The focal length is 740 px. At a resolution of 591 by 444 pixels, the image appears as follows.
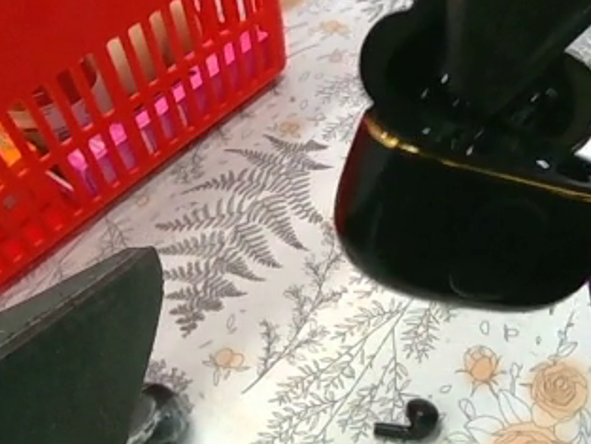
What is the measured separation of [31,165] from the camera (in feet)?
1.39

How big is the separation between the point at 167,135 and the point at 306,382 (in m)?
0.20

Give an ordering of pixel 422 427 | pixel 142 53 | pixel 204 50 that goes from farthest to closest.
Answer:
pixel 204 50 > pixel 142 53 > pixel 422 427

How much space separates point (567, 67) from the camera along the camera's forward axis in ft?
0.45

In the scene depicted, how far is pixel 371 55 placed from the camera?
135mm

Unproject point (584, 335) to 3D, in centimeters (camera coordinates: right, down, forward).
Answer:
(14.4, 5.7, 35.9)

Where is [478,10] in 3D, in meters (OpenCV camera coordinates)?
(0.032, -0.037, 0.124)

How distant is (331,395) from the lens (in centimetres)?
37.2

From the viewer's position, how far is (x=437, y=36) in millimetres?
135

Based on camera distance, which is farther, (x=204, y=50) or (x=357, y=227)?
(x=204, y=50)

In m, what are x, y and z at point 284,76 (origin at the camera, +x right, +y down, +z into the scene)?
(-0.008, -0.108, 0.549)

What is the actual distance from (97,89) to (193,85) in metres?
0.07

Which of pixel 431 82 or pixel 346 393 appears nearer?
pixel 431 82

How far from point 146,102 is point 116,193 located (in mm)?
63

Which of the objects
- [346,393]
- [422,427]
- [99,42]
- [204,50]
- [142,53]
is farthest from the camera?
[204,50]

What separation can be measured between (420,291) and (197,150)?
39.9 centimetres

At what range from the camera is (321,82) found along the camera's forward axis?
1.762 ft

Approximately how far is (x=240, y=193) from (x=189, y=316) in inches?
3.63

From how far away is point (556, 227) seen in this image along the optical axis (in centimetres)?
12.3

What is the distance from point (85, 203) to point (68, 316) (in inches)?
14.55

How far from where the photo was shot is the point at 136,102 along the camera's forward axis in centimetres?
45.5

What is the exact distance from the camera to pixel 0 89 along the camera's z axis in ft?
1.27

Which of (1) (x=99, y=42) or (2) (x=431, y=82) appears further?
(1) (x=99, y=42)
